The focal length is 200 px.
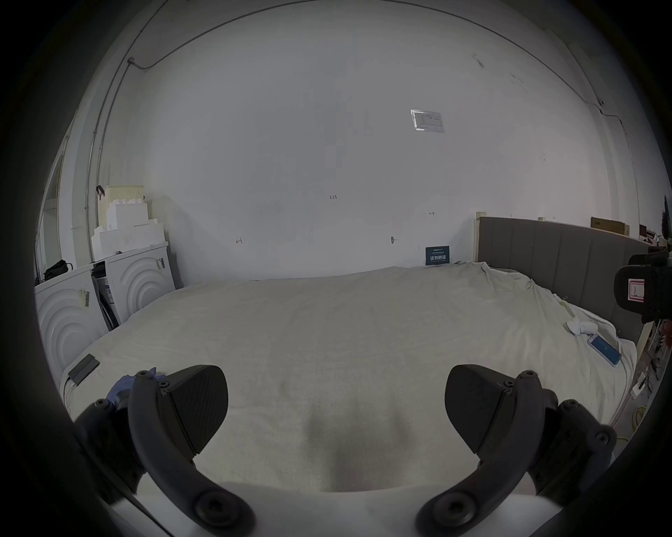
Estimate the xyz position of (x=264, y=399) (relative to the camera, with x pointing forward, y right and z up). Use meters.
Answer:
(0.322, -0.142, -0.259)

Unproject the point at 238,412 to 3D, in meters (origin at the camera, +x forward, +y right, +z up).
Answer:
(0.283, -0.186, -0.274)

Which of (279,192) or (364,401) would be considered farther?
(279,192)

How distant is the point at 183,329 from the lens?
575 millimetres

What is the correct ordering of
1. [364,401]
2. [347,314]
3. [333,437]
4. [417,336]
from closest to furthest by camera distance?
[333,437] → [364,401] → [417,336] → [347,314]

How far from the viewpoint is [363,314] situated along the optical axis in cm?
64.6

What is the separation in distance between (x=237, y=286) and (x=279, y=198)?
1.922 feet

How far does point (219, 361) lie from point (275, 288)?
0.577 metres

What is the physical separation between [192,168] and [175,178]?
188 millimetres

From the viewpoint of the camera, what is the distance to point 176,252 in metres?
1.223

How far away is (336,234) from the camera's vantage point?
117.6 centimetres

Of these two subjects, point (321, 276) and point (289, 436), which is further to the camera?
point (321, 276)

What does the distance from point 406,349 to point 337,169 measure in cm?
102.7

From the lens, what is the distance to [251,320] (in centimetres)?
64.9

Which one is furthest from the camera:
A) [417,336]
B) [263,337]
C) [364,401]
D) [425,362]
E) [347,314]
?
[347,314]

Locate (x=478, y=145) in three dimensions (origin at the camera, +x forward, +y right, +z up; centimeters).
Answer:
(98.1, 100.5, 87.8)

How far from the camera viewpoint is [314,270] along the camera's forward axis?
1.231 m

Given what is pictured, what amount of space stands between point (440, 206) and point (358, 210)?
0.533m

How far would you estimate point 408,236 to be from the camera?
1.168 m

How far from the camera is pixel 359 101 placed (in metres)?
0.954

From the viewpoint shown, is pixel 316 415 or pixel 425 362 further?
pixel 425 362

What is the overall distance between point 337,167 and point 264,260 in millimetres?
738

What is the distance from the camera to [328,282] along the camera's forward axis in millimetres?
1021
